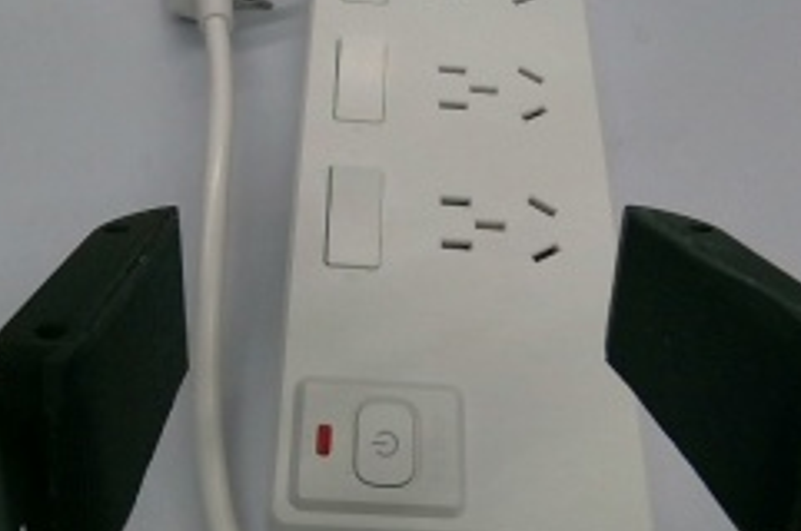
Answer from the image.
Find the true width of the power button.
About 13 mm.

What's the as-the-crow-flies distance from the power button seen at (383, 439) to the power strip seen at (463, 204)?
~66 mm

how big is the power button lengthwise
18 mm.

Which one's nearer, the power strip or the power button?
Going with the power button.

